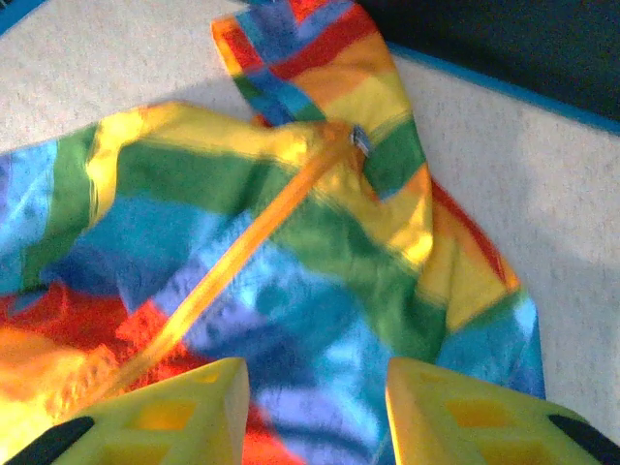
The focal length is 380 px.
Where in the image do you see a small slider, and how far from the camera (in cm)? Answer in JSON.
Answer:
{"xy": [360, 139], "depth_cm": 33.2}

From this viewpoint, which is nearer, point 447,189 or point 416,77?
point 447,189

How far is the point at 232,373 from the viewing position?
0.261 feet

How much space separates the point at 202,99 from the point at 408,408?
16.78 inches

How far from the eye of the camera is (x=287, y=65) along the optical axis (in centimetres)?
41.3

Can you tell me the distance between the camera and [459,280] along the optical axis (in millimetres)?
298

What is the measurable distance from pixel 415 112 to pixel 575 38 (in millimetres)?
148

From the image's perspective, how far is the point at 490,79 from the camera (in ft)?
1.30

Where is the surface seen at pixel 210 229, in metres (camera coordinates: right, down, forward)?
(-0.086, -0.006, 0.323)

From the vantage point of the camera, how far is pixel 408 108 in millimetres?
341

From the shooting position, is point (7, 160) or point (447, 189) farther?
point (7, 160)

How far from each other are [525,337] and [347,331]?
127mm

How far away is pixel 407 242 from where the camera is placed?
29.9 cm

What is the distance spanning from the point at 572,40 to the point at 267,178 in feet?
0.98

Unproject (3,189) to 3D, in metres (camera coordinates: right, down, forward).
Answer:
(-0.331, -0.050, 0.402)

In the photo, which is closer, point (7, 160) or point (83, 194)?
point (83, 194)

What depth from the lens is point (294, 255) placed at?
0.29 metres

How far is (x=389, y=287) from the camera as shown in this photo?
0.29 meters
